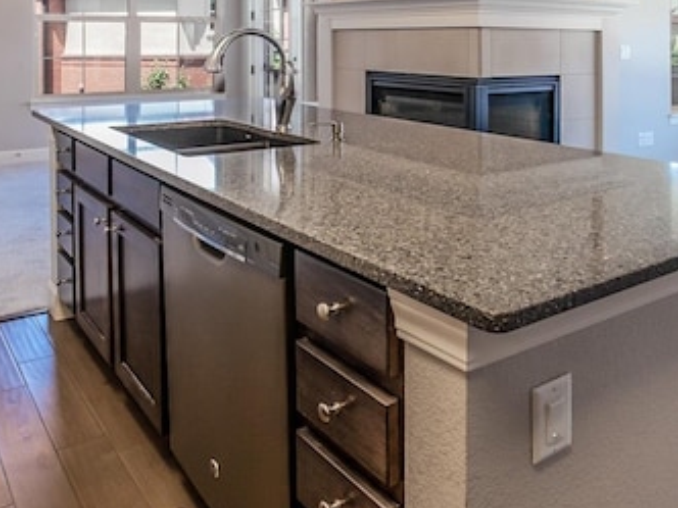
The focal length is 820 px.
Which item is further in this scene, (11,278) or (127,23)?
(127,23)

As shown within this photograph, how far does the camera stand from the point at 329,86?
20.4 feet

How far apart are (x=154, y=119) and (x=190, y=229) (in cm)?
138

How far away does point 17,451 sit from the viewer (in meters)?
2.52

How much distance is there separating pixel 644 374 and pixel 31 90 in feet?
26.1

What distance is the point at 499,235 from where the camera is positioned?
1305 mm

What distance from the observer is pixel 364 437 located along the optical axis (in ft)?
4.21

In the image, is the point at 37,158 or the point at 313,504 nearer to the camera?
the point at 313,504

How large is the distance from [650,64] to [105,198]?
550 centimetres

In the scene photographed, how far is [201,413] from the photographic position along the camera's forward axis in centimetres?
197

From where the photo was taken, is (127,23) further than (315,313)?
Yes

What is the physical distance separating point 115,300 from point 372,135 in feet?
3.15

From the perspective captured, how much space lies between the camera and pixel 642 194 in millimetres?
1598

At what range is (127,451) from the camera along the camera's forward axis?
2.48 meters

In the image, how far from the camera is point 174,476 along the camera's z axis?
2.33 m

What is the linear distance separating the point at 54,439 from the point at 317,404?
1.47m

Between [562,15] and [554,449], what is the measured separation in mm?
4449

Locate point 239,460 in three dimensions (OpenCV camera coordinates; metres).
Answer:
(-0.20, 0.43, 1.76)

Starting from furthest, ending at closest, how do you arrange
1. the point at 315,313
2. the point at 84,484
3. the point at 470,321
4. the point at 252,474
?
the point at 84,484
the point at 252,474
the point at 315,313
the point at 470,321

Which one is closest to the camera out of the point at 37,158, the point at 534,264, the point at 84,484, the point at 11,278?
the point at 534,264

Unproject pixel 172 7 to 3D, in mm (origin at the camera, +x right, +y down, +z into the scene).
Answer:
(-1792, -2687, 9030)

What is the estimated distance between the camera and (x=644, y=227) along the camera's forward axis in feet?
4.35

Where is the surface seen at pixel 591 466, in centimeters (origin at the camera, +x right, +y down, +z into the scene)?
(40, 33, 127)
